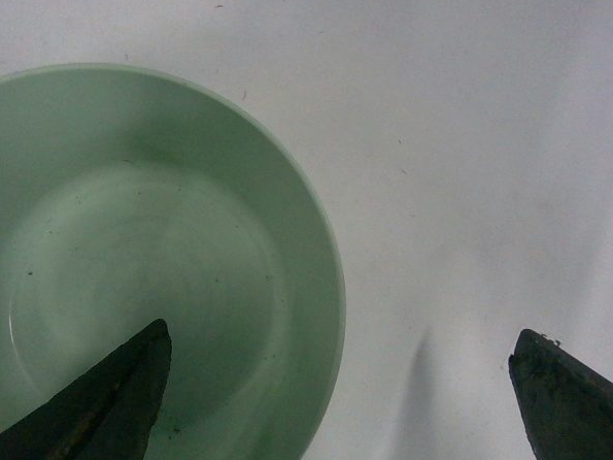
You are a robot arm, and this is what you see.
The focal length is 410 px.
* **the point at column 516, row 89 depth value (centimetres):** 17
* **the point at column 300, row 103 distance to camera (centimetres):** 15
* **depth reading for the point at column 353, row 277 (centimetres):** 14
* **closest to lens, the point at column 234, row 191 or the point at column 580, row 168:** point at column 234, row 191
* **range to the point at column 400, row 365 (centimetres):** 14
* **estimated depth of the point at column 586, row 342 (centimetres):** 15
